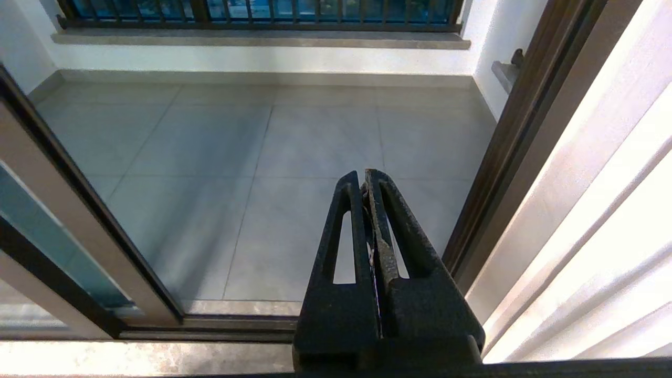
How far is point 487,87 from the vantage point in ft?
5.71

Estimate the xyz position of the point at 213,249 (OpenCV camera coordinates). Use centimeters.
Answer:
(-45.2, 21.0, 121.8)

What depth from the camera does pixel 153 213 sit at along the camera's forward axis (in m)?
1.32

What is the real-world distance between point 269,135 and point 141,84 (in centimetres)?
88.9

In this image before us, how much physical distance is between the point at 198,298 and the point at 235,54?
1314 mm

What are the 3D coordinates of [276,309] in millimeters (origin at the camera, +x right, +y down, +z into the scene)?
(-197, 373, 1065)

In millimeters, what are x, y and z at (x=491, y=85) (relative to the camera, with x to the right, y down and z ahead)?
(764, -530, 1707)

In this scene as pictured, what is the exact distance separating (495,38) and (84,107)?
213.9 cm

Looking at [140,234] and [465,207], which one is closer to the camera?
[465,207]

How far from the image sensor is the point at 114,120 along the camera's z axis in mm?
1692

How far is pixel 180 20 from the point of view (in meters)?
1.81

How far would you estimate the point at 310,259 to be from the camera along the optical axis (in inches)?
46.57

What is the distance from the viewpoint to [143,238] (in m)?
1.25

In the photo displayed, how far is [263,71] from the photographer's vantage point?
74.79 inches

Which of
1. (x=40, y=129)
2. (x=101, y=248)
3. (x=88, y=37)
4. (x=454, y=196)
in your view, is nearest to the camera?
(x=40, y=129)

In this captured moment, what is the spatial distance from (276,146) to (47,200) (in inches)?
39.31

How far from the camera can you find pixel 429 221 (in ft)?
4.22

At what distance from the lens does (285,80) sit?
193.2 cm

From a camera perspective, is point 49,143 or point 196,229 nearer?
point 49,143

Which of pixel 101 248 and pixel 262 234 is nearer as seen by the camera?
pixel 101 248

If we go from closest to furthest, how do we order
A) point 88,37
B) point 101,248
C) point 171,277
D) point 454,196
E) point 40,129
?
point 40,129
point 101,248
point 171,277
point 454,196
point 88,37

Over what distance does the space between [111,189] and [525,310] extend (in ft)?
4.99

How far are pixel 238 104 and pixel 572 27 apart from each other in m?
1.64
